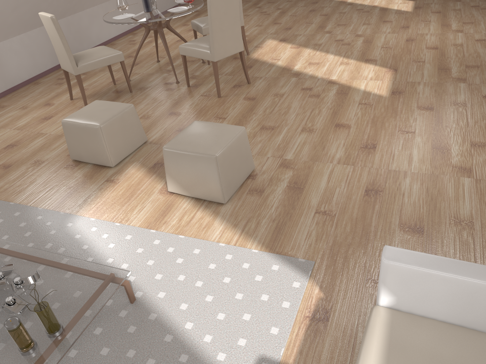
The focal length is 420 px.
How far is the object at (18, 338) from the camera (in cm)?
181.9
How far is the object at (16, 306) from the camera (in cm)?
207.0
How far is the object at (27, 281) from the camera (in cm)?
220.3
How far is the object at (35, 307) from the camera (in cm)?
183.2
